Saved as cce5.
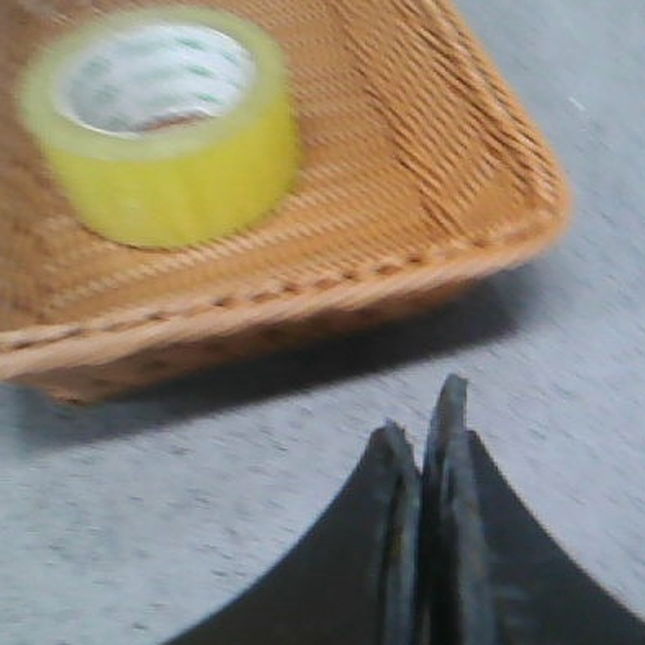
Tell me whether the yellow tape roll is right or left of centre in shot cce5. left
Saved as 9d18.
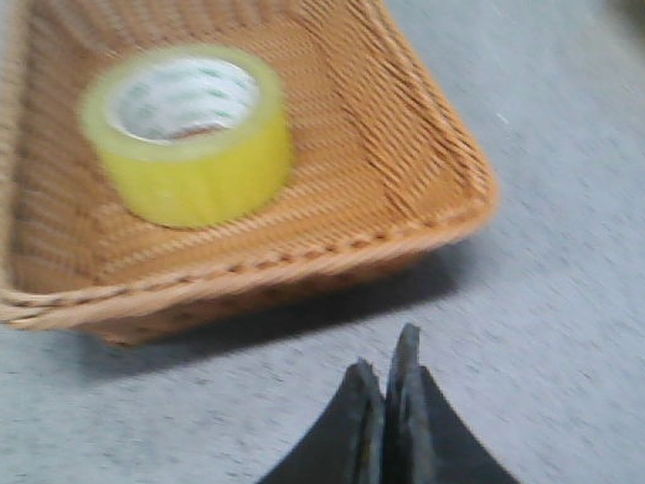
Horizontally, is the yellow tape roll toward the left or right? left
